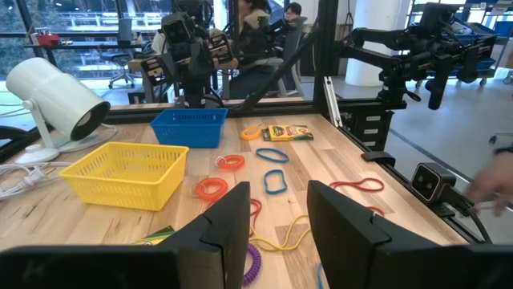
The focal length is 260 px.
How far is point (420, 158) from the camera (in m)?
2.227
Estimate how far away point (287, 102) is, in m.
0.804
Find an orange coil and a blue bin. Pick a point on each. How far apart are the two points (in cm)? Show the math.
Orange coil: at (218, 181), depth ≈ 43.4 cm
Blue bin: at (187, 127), depth ≈ 53.5 cm
Offset across the image ≈ 12.6 cm
Depth offset = 53.5 - 43.4 = 10.1 cm
Total distance = √(offset across the image² + depth offset²) = √(12.6² + 10.1²) = 16.1 cm
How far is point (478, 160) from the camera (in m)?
2.196
